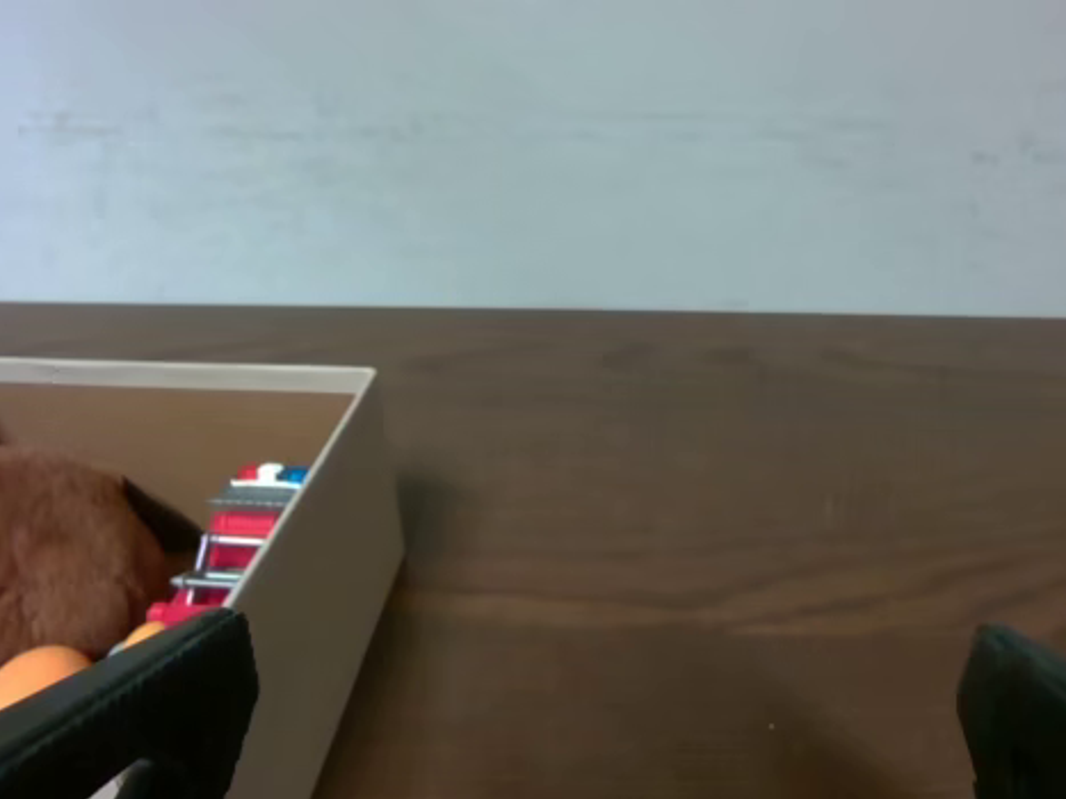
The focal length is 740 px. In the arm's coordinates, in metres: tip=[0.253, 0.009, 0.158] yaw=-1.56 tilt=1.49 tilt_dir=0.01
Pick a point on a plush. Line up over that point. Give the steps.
Plush: pixel (26, 558)
Spot straight below the gripper: below the picture
Gap right in the picture ~ -0.198 m
Gap up in the picture ~ 0.126 m
Picture right, in the arm's axes = (cos(yaw), sin(yaw)) = (cos(-1.56), sin(-1.56)) = (0.011, -1.000)
Picture up, in the arm's axes = (-sin(yaw), cos(yaw)) = (1.000, 0.011)
Move = gap right * picture right + gap up * picture up = -0.198 * (0.011, -1.000) + 0.126 * (1.000, 0.011) = (0.124, 0.199) m
Target = tip + move = (0.253, 0.009) + (0.124, 0.199) = (0.377, 0.208) m
Distance to move = sqrt(0.124**2 + 0.199**2) = 0.234 m
Already lined up (within 0.02 m)? 0.234 >= 0.02, so no
